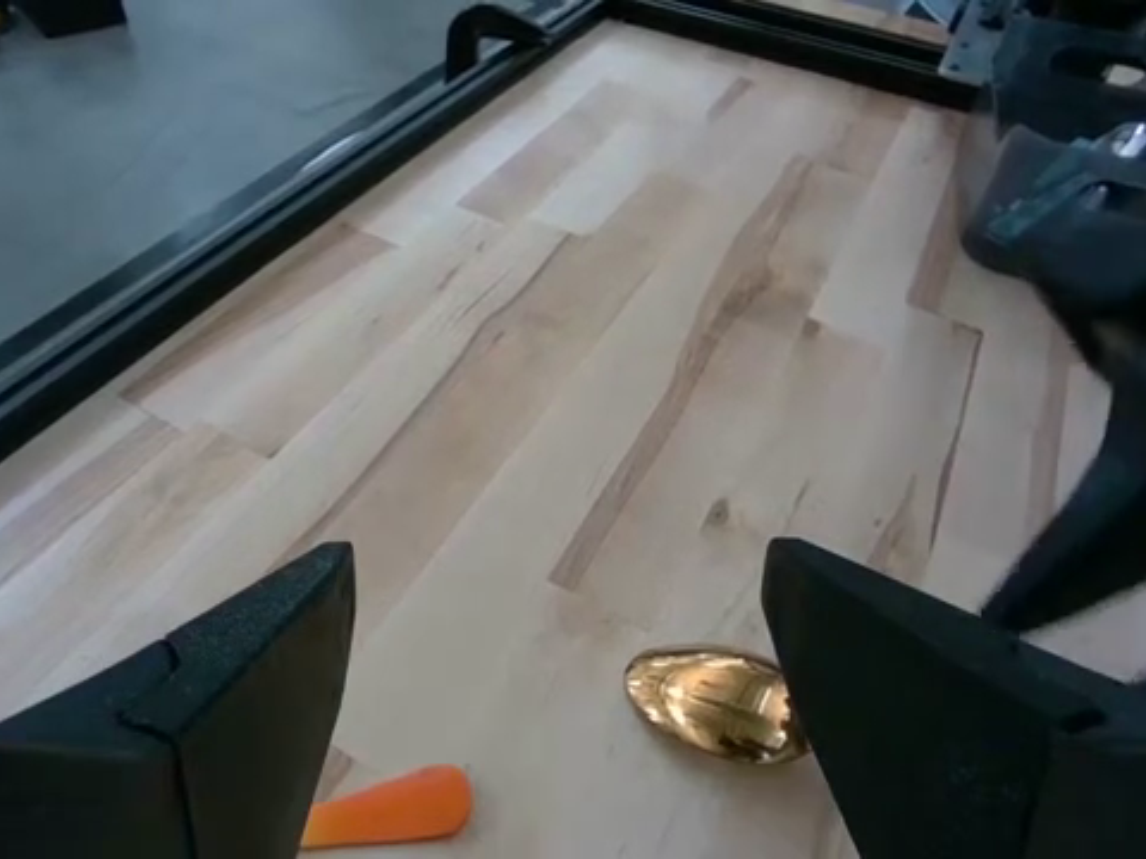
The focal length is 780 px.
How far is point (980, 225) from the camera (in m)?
0.459
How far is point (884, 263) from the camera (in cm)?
46.3
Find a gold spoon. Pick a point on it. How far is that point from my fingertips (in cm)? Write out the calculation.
Where the fingertips would meet: at (563, 573), depth ~ 11.0 cm
Gold spoon: at (705, 690), depth ~ 27.2 cm
Ahead = object depth - fingertip depth = 27.2 - 11.0 = 16.2 cm
Right of the fingertips ~ 6.5 cm
Down from the fingertips ~ 7.0 cm
Total distance = sqrt(ahead**2 + right**2 + down**2) = sqrt(16.2**2 + 6.5**2 + 7.0**2) = 18.8 cm
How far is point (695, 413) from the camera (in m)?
0.373
